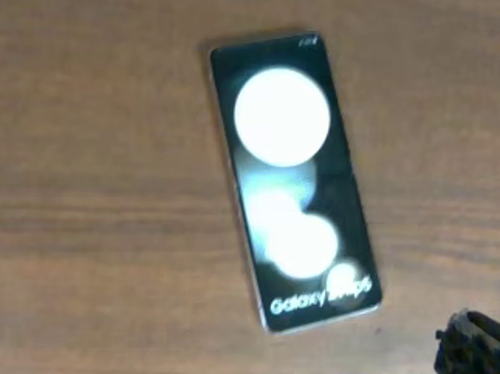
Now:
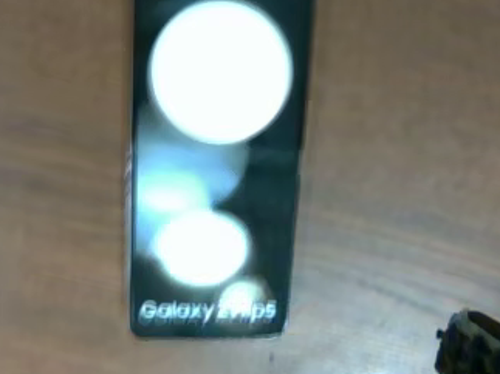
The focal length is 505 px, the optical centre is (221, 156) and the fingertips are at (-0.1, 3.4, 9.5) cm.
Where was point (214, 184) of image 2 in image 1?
[299, 193]
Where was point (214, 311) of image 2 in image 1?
[325, 295]
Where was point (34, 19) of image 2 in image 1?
[148, 112]
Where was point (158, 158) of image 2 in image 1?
[255, 184]
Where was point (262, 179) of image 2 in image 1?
[330, 182]
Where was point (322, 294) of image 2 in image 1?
[400, 264]
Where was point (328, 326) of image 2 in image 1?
[414, 292]
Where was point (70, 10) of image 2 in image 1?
[171, 101]
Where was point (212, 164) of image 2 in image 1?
[294, 180]
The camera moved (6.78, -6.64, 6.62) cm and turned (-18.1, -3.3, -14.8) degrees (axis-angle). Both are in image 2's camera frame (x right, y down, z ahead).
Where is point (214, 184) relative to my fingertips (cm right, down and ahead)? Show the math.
Same point in image 1: (299, 193)
Lens distortion: small
Corrected for the turn = (299, 193) rotated by (18.1, 3.3, 14.8) degrees = (340, 56)
Disparity in y = 56 − 184 = -128 px
Pixels from centre = 56 − 156 = -100 px
Depth = (focal length × move down − pixels from centre × move ahead) ÷ disparity = (505 × (-6.64) − (-100) × 6.62) ÷ (-128) = (-3353.2 − (-662)) ÷ (-128) = -2691.2 ÷ (-128) = 21.0 cm
Right of the camera = (x − centre x) × depth ÷ focal length = (214 − 221) × 21.0 ÷ 505 = -0.3 cm
Down from the camera = (y − centre y) × depth ÷ focal length = (184 − 156) × 21.0 ÷ 505 = 1.2 cm
Offset = (right, down, depth) − fingertips = (-0.3, 1.2, 21.0) − (-0.1, 3.4, 9.5) = (-0.2, -2.2, 11.5) cm
Between the fingers? no
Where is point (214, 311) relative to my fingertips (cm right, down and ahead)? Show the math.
Same point in image 1: (325, 295)
Lens distortion: small
Corrected for the turn = (325, 295) rotated by (18.1, 3.3, 14.8) degrees = (333, 159)
Disparity in y = 159 − 311 = -152 px
Pixels from centre = 159 − 156 = 3 px
Depth = (focal length × move down − pixels from centre × move ahead) ÷ disparity = (505 × (-6.64) − 3 × 6.62) ÷ (-152) = (-3353.2 − 19.86) ÷ (-152) = -3373.06 ÷ (-152) = 22.2 cm
Right of the camera = (x − centre x) × depth ÷ focal length = (214 − 221) × 22.2 ÷ 505 = -0.3 cm
Down from the camera = (y − centre y) × depth ÷ focal length = (311 − 156) × 22.2 ÷ 505 = 6.8 cm
Offset = (right, down, depth) − fingertips = (-0.3, 6.8, 22.2) − (-0.1, 3.4, 9.5) = (-0.2, 3.4, 12.7) cm
Between the fingers? no
